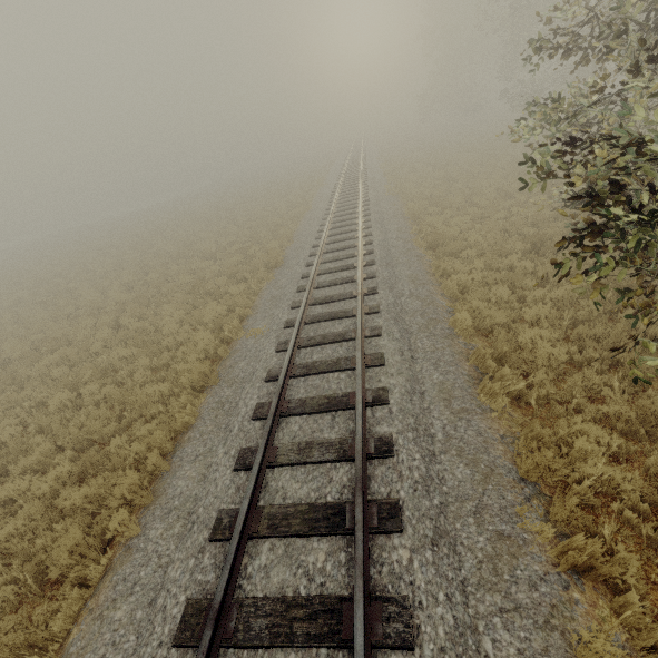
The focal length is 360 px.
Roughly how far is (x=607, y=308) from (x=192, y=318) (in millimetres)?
11198

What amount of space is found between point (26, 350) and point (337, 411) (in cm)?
1270

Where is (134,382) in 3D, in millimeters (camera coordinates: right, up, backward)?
(-5236, -1431, -9459)

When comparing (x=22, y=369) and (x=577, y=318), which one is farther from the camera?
(x=22, y=369)

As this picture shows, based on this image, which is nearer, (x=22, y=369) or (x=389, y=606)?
(x=389, y=606)

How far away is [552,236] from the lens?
1121 cm

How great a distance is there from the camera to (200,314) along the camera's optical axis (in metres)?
11.9

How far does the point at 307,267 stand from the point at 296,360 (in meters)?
5.77

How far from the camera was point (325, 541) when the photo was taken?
14.1 ft

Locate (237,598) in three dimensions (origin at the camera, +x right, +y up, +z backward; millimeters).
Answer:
(-1016, -2990, -3915)

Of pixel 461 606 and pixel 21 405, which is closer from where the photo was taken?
pixel 461 606

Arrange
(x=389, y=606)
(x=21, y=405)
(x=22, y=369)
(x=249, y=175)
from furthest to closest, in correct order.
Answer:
1. (x=249, y=175)
2. (x=22, y=369)
3. (x=21, y=405)
4. (x=389, y=606)

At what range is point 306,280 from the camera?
11821 millimetres

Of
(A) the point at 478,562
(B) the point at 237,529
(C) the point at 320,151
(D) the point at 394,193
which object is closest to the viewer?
(A) the point at 478,562

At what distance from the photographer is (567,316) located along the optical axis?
7649 millimetres

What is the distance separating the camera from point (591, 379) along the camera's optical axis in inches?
228

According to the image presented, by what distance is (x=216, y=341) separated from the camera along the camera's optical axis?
10.2 metres

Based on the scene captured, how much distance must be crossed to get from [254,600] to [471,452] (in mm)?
3311

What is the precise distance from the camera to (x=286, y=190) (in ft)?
109

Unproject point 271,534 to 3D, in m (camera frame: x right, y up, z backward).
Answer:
(-0.73, -2.60, -4.46)

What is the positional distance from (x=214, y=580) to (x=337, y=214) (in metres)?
17.1

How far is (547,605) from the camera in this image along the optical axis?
347cm
